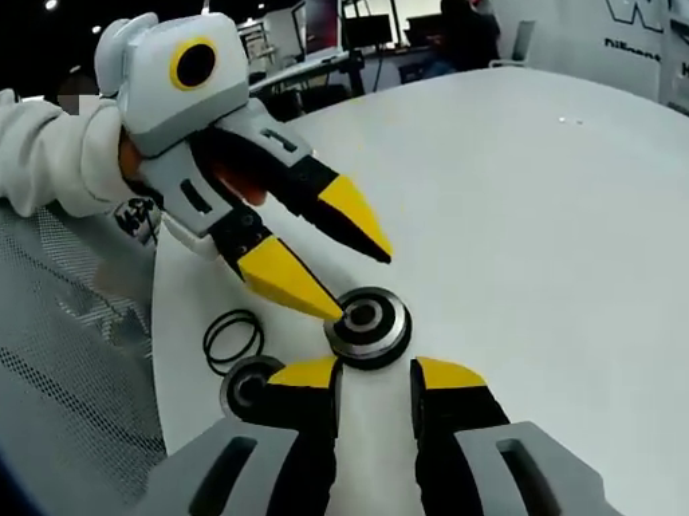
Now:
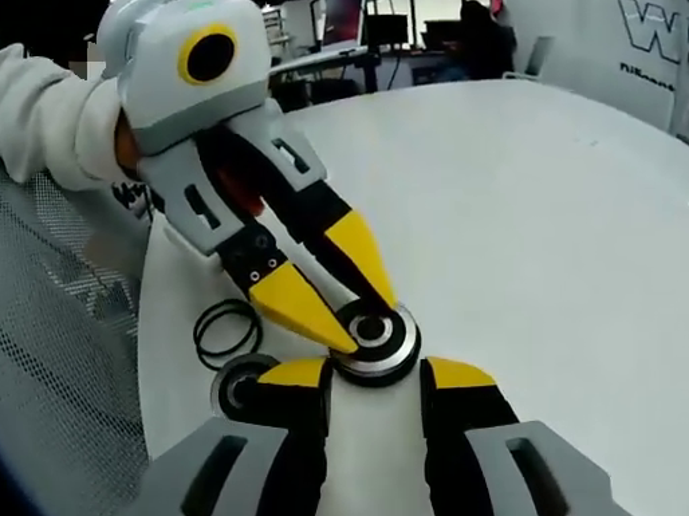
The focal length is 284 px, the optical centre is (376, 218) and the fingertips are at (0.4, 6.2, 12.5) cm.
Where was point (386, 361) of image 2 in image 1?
[378, 343]
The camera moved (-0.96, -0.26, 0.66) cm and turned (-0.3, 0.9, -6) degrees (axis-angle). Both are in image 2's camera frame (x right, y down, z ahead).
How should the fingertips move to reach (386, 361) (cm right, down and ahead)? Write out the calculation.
Match in image 1: (378, 343)
Lens distortion: too large to triangulate
Estimated depth ~ 11.1 cm
Right of the camera ~ 0.4 cm
Down from the camera ~ 6.1 cm
Offset = (right, down, depth) - fingertips = (0.4, 6.1, 11.1) - (0.4, 6.2, 12.5) = (0.0, -0.1, -1.4) cm
Between the fingers? yes
